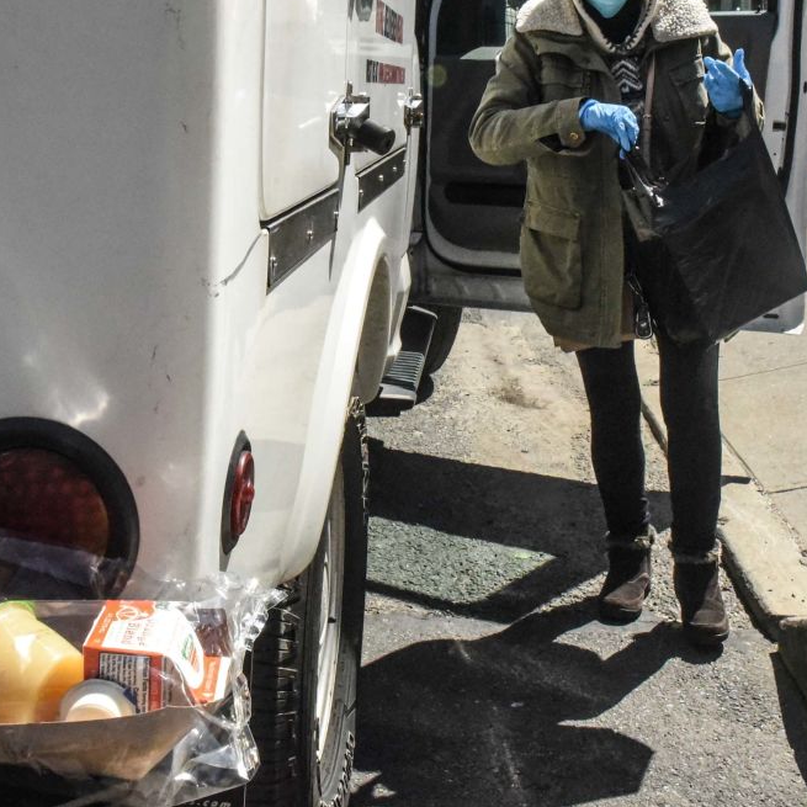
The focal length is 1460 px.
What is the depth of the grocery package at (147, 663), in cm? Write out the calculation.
Edge pixels: (82, 655), (228, 656)
True size ~ 18.0 cm
Apparent size = sqrt((228 - 82)**2 + (656 - 655)**2) = 146 px
Distance from the camera = focal length * true size / apparent size = 1460 * 18.0 / 146 = 180.0 cm
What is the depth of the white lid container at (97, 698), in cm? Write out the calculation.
Edge pixels: (58, 714), (135, 707)
True size ~ 9.4 cm
Apparent size = sqrt((135 - 58)**2 + (714 - 707)**2) = 77 px
Distance from the camera = focal length * true size / apparent size = 1460 * 9.4 / 77 = 178.2 cm
